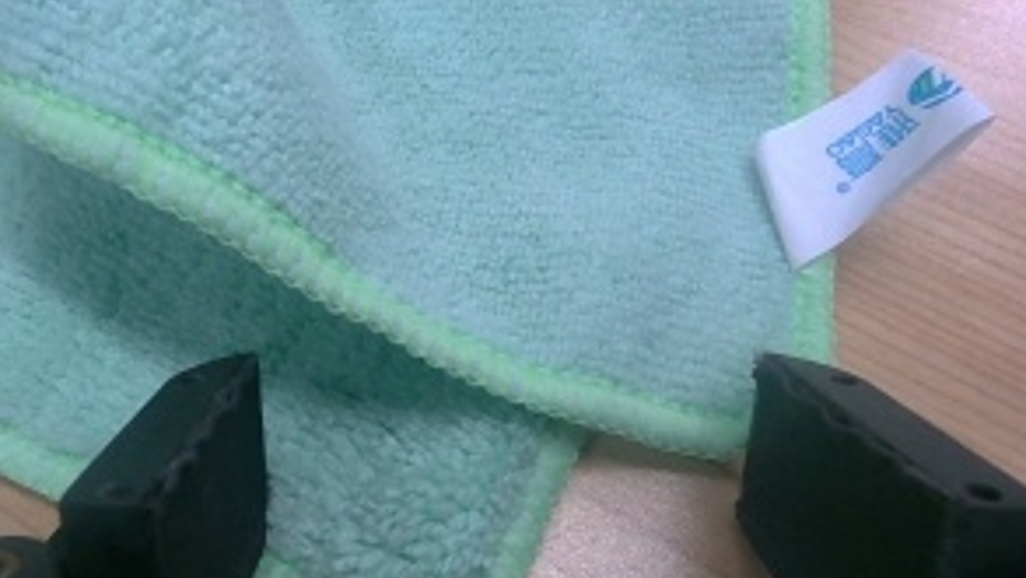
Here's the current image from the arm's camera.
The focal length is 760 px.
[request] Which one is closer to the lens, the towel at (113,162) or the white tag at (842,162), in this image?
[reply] The towel sits closer.
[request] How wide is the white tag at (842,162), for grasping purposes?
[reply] My estimate is 1.6 cm.
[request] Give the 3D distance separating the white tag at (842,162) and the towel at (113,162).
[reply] Around 9.3 cm, point to point.
